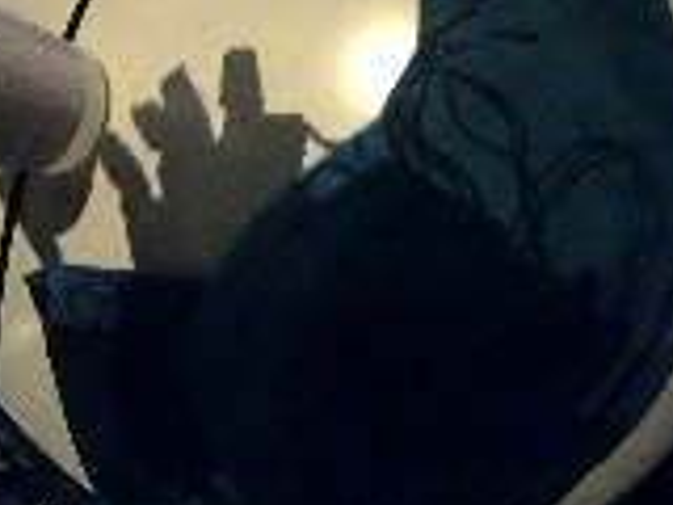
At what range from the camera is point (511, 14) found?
0.298 feet

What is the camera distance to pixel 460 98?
0.09 meters

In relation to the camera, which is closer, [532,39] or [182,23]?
[532,39]

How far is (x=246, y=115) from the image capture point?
5.03 inches

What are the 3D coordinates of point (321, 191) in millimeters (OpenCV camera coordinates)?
(-4, -19, 101)

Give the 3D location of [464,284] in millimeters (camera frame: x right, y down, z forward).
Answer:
(35, 11, 94)

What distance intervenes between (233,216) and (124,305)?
0.07 m

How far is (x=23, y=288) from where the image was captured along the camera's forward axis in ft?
0.55

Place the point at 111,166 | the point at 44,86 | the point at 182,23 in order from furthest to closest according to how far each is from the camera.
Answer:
the point at 111,166 > the point at 182,23 > the point at 44,86

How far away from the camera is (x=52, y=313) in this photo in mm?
138

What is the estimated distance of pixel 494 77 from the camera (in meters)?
0.09

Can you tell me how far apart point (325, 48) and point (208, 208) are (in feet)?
0.30

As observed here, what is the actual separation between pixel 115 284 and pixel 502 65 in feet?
0.60

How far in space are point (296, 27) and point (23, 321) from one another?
0.27 metres

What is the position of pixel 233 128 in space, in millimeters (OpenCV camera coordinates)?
(-45, -53, 130)

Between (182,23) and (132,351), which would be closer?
(182,23)

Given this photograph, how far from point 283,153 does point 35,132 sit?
11.6cm

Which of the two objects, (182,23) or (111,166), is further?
(111,166)

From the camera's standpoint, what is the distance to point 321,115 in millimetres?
125

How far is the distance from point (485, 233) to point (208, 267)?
11.1 cm

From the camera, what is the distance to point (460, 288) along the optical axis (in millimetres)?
94

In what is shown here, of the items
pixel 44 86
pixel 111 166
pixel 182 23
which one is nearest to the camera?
pixel 44 86

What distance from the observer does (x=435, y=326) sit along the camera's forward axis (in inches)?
3.69
